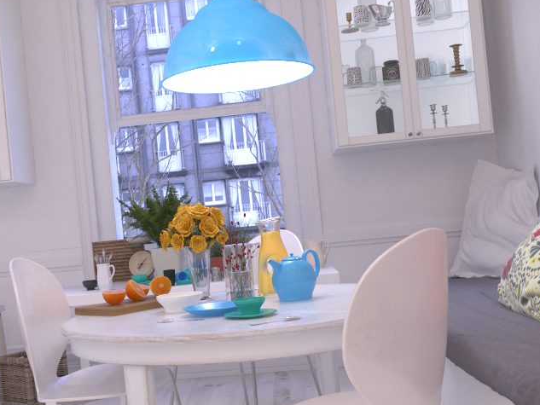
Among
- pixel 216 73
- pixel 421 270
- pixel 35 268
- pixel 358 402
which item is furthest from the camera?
pixel 216 73

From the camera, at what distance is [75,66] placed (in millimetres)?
4538

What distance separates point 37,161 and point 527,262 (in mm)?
3023

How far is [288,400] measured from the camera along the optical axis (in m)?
3.69

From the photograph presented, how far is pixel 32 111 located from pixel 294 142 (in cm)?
160

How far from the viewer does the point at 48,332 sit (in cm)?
238

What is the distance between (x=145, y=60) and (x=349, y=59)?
1.33 metres

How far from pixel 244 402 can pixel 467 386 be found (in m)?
1.57

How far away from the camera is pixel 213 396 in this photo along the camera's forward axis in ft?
12.8

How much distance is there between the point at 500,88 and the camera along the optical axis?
4334mm

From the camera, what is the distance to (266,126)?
786cm

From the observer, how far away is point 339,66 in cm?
411

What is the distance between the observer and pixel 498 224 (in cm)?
398

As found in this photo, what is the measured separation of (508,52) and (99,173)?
242 cm

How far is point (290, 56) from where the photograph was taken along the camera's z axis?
2572 millimetres

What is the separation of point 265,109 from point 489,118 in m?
1.31

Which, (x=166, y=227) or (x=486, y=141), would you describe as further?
(x=486, y=141)

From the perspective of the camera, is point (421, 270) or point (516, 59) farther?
point (516, 59)

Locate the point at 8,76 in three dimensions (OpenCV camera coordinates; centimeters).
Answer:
(-149, -72, 424)

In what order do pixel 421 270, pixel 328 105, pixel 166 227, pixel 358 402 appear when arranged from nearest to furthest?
1. pixel 421 270
2. pixel 358 402
3. pixel 166 227
4. pixel 328 105

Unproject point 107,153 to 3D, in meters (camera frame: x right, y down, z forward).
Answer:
(-0.99, -0.30, 4.56)

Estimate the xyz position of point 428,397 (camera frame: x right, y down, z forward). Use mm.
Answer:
(307, 380, 1491)
